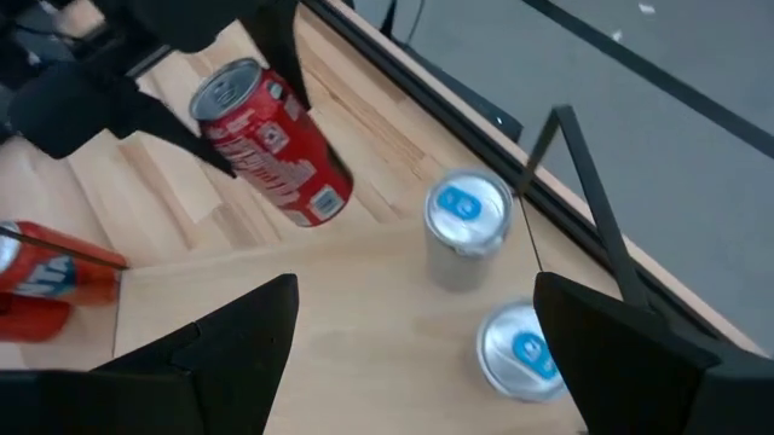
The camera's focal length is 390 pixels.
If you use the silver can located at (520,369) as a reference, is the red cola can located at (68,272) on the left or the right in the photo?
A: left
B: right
A: left
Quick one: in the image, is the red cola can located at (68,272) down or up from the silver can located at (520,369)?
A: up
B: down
A: up
